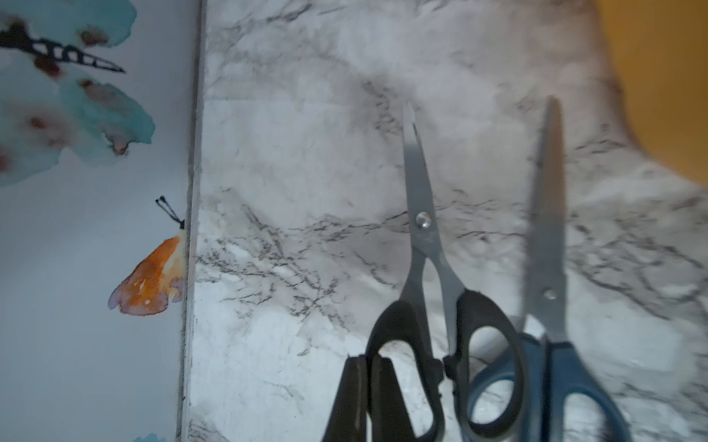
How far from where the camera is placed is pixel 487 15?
0.401 ft

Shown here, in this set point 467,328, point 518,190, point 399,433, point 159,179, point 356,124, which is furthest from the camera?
point 159,179

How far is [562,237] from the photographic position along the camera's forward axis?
0.114 meters

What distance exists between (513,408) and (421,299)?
2.31 inches

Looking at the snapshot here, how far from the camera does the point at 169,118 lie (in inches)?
9.31

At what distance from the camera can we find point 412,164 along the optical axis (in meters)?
0.135

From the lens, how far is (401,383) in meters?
0.143

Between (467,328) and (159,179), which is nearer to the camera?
(467,328)

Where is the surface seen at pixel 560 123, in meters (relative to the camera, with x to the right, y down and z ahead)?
(0.091, -0.040, 0.113)

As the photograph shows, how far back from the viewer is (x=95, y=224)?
0.199 metres

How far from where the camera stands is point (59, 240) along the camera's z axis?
0.184 meters

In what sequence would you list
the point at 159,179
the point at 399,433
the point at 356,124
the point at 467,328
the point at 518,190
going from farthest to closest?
the point at 159,179 → the point at 356,124 → the point at 518,190 → the point at 467,328 → the point at 399,433

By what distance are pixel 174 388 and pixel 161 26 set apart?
30.4 centimetres

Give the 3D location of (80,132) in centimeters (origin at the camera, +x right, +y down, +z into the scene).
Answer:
(-18.4, -5.6, 18.6)

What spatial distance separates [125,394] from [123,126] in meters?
0.205

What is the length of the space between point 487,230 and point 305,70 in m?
0.130

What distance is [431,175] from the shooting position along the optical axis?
0.438 ft

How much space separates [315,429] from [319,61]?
206 mm

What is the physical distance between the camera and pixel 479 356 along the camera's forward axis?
0.425 feet

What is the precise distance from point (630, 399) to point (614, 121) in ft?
0.372

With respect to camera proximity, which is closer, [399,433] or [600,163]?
[399,433]

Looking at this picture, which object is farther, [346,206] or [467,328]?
[346,206]

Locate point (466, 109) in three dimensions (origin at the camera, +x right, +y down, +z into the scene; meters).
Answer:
(0.055, -0.051, 0.127)
